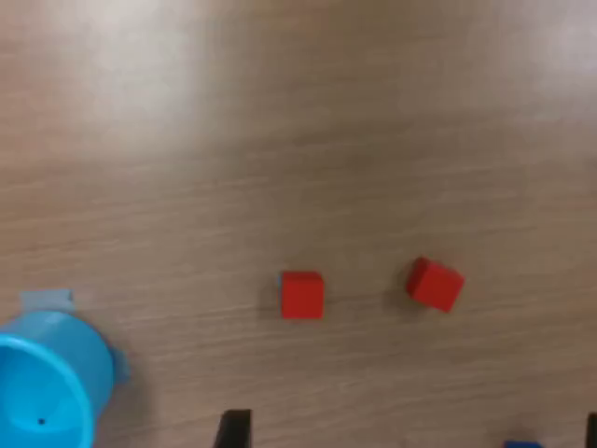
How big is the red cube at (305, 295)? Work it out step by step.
Physical size ≈ 2.6 cm
Edge pixels: (281, 295), (323, 295)
Apparent size = 323 - 281 = 42 px
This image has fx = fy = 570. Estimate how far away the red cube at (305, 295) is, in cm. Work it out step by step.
Distance = focal length · physical size / apparent size = 570 · 2.6 / 42 = 35.3 cm
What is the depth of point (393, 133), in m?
0.375
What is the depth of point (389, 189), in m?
0.380
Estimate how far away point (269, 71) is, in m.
0.367
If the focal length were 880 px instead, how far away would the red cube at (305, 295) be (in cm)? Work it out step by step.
Distance = focal length · physical size / apparent size = 880 · 2.6 / 42 = 54.5 cm
